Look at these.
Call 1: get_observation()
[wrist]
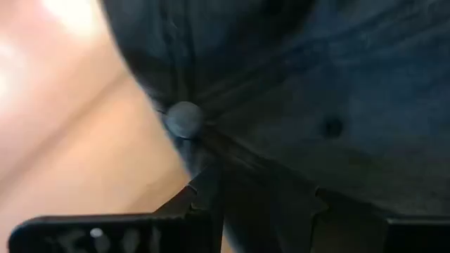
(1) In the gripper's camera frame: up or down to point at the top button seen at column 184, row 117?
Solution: up
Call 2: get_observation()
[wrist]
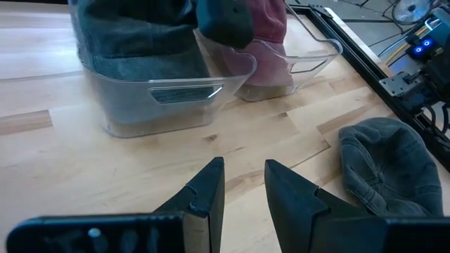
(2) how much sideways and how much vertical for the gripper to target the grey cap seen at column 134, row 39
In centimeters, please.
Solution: 12.2 left and 6.4 up
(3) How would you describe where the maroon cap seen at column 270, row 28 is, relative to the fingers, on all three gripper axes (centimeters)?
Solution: 5.7 right, 8.2 up and 28.7 forward
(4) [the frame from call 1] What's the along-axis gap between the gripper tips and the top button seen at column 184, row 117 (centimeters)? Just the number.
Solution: 1.8
